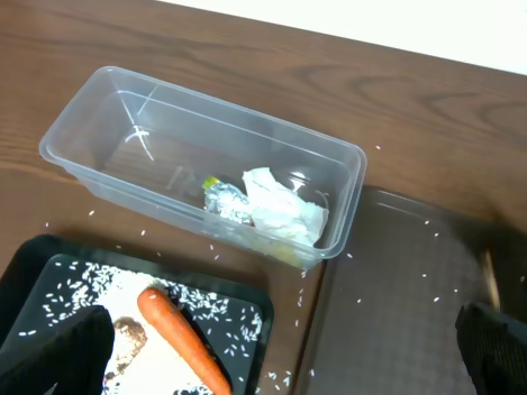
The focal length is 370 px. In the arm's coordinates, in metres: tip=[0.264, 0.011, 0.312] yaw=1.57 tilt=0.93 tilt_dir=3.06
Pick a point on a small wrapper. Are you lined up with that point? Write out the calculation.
Small wrapper: at (219, 195)
Going straight down, the gripper lands at: (250, 364)
Error right in the image ≈ -0.047 m
Error up in the image ≈ 0.179 m
Image right, in the arm's axes = (cos(yaw), sin(yaw)) = (cos(1.57), sin(1.57)) = (0.001, 1.000)
Image up, in the arm's axes = (-sin(yaw), cos(yaw)) = (-1.000, 0.001)
Move = error right × image right + error up × image up = -0.047 × (0.001, 1.000) + 0.179 × (-1.000, 0.001) = (-0.179, -0.047) m
New position = tip + move = (0.264, 0.011) + (-0.179, -0.047) = (0.085, -0.036) m
Length of the move = √((-0.179)² + (-0.047)²) = 0.185 m
Lined up (within 0.02 m)? 0.185 ≥ 0.02, so no
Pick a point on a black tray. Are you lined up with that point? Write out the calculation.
Black tray: at (20, 276)
Going straight down, the gripper lands at: (250, 364)
Error right in the image ≈ -0.242 m
Error up in the image ≈ 0.078 m
Image right, in the arm's axes = (cos(yaw), sin(yaw)) = (cos(1.57), sin(1.57)) = (0.001, 1.000)
Image up, in the arm's axes = (-sin(yaw), cos(yaw)) = (-1.000, 0.001)
Move = error right × image right + error up × image up = -0.242 × (0.001, 1.000) + 0.078 × (-1.000, 0.001) = (-0.078, -0.242) m
New position = tip + move = (0.264, 0.011) + (-0.078, -0.242) = (0.186, -0.231) m
Length of the move = √((-0.078)² + (-0.242)²) = 0.254 m
Lined up (within 0.02 m)? 0.254 ≥ 0.02, so no
